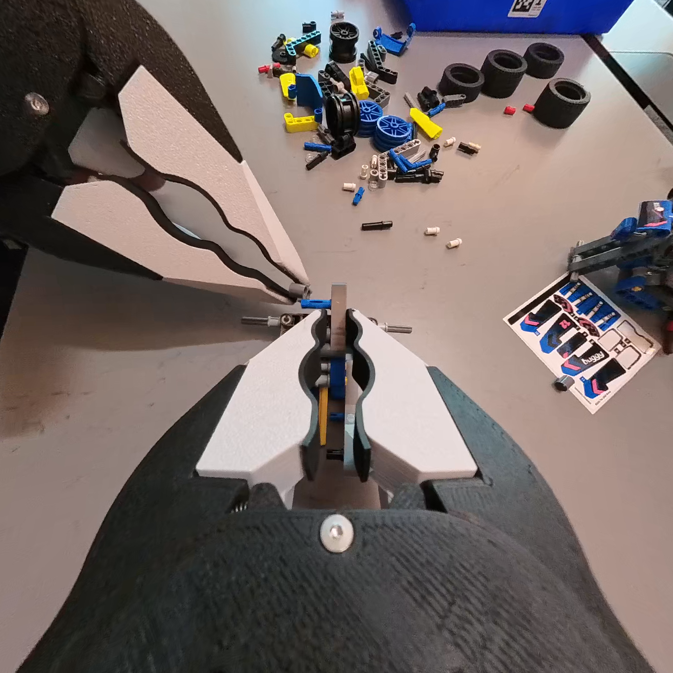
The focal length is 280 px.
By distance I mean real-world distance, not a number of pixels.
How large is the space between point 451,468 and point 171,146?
14.4 cm

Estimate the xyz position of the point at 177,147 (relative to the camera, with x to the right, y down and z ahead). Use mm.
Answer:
(-62, -74, 110)

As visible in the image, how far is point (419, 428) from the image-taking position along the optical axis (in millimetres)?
73

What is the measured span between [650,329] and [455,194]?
0.178 meters

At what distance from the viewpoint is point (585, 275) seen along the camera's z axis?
0.222m

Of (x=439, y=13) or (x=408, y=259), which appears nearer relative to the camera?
(x=408, y=259)

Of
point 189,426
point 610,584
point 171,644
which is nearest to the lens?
point 171,644

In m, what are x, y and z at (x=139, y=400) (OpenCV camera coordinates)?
(-0.114, 0.037, 0.163)

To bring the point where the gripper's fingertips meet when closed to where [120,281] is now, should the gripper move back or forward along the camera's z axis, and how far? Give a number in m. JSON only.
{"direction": "forward", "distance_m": 0.037}

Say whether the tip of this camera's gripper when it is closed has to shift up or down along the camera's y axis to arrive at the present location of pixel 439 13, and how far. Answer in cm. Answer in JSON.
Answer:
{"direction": "up", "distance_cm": 35.9}

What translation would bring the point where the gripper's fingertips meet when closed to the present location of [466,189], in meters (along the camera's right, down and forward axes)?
(0.114, -0.115, 0.095)

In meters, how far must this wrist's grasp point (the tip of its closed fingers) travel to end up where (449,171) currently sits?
0.198

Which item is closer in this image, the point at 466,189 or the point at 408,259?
the point at 408,259

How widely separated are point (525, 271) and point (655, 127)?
275 mm

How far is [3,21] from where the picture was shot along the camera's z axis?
83 millimetres

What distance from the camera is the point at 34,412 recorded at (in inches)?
6.16

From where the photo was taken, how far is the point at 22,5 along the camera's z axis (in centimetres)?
8.3

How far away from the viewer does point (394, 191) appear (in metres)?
0.241

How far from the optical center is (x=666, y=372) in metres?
0.194

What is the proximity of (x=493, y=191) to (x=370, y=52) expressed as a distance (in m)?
0.215

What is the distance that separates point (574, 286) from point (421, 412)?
220 millimetres

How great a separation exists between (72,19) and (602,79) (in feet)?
1.664

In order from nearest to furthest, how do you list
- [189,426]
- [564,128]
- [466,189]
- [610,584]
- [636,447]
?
[189,426] < [610,584] < [636,447] < [466,189] < [564,128]

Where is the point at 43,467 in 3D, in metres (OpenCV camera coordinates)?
(-0.152, 0.068, 0.147)

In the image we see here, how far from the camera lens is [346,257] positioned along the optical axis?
0.697ft

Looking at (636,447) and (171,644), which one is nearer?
(171,644)

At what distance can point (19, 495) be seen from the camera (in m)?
0.141
